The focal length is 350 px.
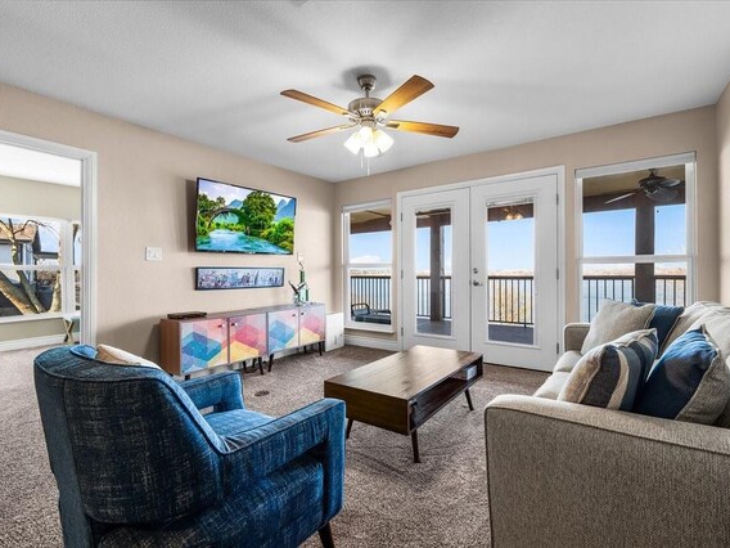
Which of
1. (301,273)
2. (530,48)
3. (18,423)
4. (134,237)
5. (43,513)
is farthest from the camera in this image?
(301,273)

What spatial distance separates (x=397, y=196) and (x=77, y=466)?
4.22 meters

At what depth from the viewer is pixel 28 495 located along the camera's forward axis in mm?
1756

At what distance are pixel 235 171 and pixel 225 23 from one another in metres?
2.28

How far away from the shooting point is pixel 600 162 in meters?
3.34

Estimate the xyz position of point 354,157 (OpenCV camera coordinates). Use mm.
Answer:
(-120, -1370, 4175)

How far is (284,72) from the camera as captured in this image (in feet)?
7.90

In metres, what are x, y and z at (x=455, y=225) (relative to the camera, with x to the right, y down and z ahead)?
(1.10, -0.58, 4.22)

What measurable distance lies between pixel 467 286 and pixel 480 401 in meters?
1.58

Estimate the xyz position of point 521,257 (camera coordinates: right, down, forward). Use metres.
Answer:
(1.73, -0.18, 3.84)

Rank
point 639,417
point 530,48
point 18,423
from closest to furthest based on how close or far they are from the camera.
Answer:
point 639,417 < point 530,48 < point 18,423

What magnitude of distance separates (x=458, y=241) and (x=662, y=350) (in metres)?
2.47

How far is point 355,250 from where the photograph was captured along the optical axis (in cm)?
521

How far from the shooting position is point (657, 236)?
316cm

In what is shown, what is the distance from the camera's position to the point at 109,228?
125 inches

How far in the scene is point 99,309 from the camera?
3.11 metres

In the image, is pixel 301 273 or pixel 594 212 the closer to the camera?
pixel 594 212

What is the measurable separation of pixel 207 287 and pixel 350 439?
2411 millimetres

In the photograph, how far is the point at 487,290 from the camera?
4.02 meters

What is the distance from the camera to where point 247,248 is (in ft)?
13.6

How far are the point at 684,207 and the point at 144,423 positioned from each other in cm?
414

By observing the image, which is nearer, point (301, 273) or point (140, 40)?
point (140, 40)

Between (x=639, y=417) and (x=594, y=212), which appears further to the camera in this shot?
(x=594, y=212)
